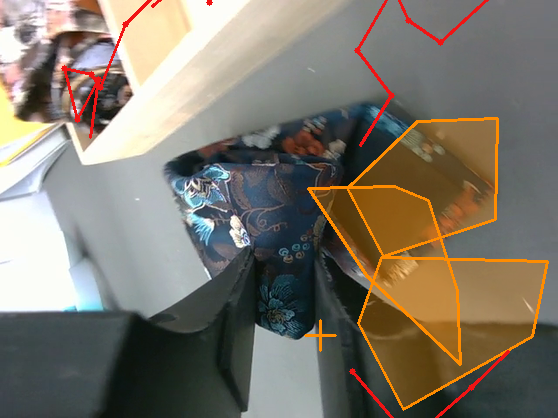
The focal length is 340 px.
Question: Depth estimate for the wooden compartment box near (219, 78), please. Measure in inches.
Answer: About 6.9 in.

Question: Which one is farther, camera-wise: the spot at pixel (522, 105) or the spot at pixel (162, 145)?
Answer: The spot at pixel (162, 145).

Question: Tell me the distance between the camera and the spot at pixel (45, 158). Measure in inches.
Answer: About 17.0 in.

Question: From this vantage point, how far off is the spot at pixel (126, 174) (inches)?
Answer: About 12.7 in.

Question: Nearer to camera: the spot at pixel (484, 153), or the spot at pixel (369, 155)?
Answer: The spot at pixel (484, 153).

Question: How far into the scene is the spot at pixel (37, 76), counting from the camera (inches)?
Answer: About 7.6 in.

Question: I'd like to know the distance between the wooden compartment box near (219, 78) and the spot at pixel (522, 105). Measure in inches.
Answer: About 5.3 in.

